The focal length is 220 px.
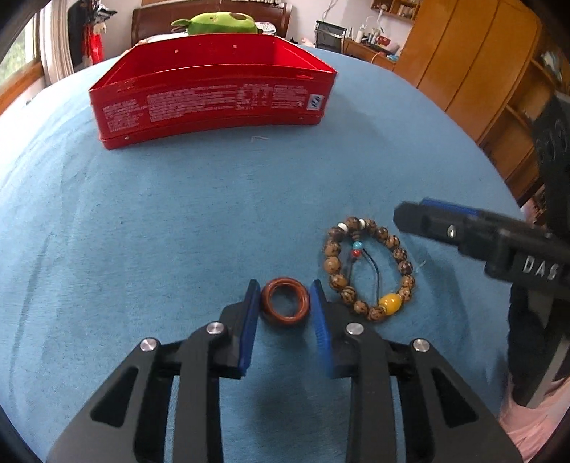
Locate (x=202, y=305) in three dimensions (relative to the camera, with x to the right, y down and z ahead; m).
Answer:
(-0.046, 0.041, 0.113)

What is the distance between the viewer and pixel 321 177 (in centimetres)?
18.6

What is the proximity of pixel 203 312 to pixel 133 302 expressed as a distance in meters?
0.043

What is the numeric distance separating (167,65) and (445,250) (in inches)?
18.65

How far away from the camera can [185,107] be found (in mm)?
164

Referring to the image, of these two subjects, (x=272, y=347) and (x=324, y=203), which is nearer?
(x=272, y=347)

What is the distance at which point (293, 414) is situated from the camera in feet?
0.294

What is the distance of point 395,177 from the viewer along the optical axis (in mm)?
216

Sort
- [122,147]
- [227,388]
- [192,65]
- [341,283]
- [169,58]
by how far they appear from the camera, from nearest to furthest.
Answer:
[227,388] < [341,283] < [122,147] < [169,58] < [192,65]

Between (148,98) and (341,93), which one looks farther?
(341,93)

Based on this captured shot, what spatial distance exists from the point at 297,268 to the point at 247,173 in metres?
0.085

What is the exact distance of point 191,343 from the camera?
6.6 centimetres

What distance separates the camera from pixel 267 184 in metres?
0.169

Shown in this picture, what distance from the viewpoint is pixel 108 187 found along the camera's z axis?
0.136m

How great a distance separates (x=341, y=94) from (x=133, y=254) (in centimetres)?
36.9

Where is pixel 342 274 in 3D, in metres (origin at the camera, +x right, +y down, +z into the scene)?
(0.036, 0.028, 0.137)

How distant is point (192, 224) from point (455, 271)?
23.1cm

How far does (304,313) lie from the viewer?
0.117 metres

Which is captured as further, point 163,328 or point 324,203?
point 324,203

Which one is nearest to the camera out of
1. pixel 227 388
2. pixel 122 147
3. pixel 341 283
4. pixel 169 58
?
pixel 227 388

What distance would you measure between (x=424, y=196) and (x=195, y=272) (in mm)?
238

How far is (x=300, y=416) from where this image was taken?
0.294ft

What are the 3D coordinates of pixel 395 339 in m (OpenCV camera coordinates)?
(0.075, 0.072, 0.124)
